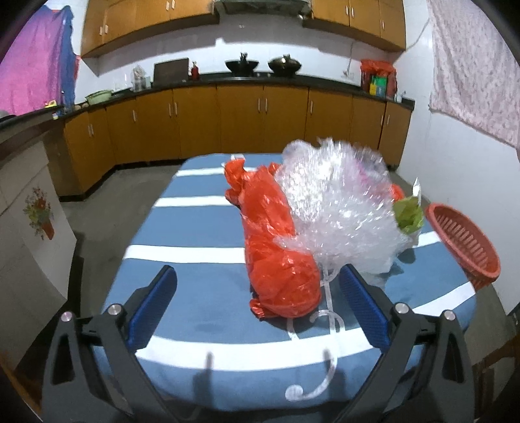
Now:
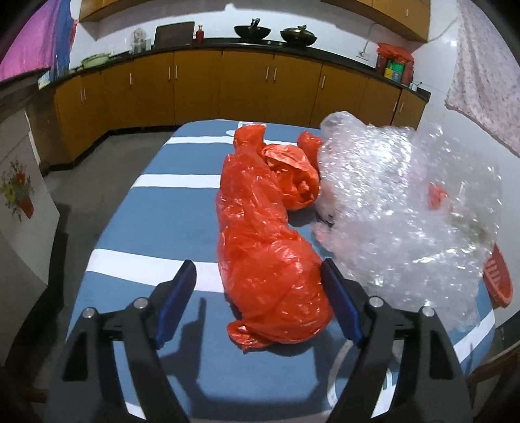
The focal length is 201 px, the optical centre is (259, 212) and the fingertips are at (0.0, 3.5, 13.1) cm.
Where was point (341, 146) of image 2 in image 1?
[288, 169]
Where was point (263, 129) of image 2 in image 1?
[243, 162]
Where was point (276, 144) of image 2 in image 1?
[249, 170]
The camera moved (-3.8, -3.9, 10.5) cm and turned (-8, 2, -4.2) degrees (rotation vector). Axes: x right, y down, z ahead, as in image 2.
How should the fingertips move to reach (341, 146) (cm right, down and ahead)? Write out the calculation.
Match in image 1: (288, 169)
Lens distortion: too large to triangulate
Depth: about 17.7 cm
Right of the camera: about 8.1 cm
Down from the camera: about -6.4 cm
Offset = (right, down, depth) - fingertips = (8.1, -6.4, 17.7) - (0.0, 3.5, 13.1) = (8.1, -9.9, 4.6) cm
Between the fingers? no
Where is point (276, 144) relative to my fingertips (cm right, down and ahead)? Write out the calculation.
Match in image 1: (249, 170)
Lens distortion: small
Without the rotation = (249, 170) rotated by (8, -2, 4.2) degrees = (246, 139)
Disparity in x = 246 - 276 = -30 px
Pixels from centre = 246 - 259 = -13 px
Depth = (focal length * move right - pixels from centre * move ahead) / disparity = (201 * (-3.8) - (-13) * 10.5) / (-30) = (-763.8 - (-136.5)) / (-30) = -627.3 / (-30) = 20.9 cm
Right of the camera: about 1.8 cm
Down from the camera: about -7.3 cm
Offset = (right, down, depth) - fingertips = (1.8, -7.3, 20.9) - (0.0, 3.5, 13.1) = (1.8, -10.8, 7.8) cm
Between the fingers? no
